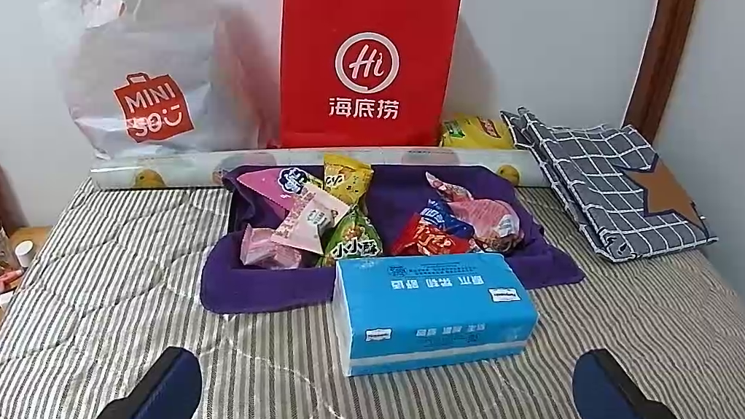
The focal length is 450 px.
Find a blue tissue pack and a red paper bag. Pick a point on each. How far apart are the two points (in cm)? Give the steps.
Blue tissue pack: at (449, 308), depth ≈ 33.8 cm
Red paper bag: at (367, 41), depth ≈ 54.7 cm
Offset in the image plane ≈ 30.9 cm
Depth offset = 54.7 − 33.8 = 20.9 cm
Distance = √(offset in the image plane² + depth offset²) = √(30.9² + 20.9²) = 37.3 cm
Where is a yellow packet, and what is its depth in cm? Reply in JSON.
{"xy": [348, 176], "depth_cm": 46.1}
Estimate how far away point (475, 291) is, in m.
0.356
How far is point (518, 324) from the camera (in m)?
0.346
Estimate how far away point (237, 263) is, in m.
0.393
